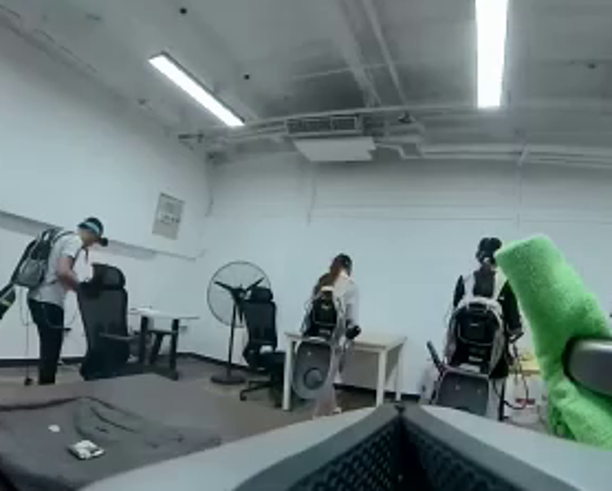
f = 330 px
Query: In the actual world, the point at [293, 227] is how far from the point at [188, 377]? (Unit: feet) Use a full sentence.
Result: In the real scene, the point at [293, 227] and the point at [188, 377] are separated by 7.2 feet, point to point.
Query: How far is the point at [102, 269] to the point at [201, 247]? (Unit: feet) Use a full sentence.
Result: The estimated distance from the point at [201, 247] to the point at [102, 269] is 8.9 feet.
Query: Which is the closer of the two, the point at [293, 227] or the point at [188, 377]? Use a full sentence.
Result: Looking at the point at [293, 227] and the point at [188, 377], what sits nearer the lens is the point at [188, 377].
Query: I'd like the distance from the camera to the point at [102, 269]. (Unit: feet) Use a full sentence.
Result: By my estimate, the point at [102, 269] is 7.3 feet from the camera.
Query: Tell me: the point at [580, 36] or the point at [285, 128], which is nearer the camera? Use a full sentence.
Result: Between the point at [580, 36] and the point at [285, 128], the one more in the foreground is the point at [580, 36].
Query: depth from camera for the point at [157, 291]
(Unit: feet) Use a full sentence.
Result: Relative to the camera, the point at [157, 291] sits at a depth of 14.3 feet.
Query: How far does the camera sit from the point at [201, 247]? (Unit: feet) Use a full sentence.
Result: Along the camera's viewing axis, the point at [201, 247] is 16.2 feet out.
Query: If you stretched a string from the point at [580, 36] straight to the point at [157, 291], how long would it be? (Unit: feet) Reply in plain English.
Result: Straight-line distance, the point at [580, 36] to the point at [157, 291]: 18.1 feet.
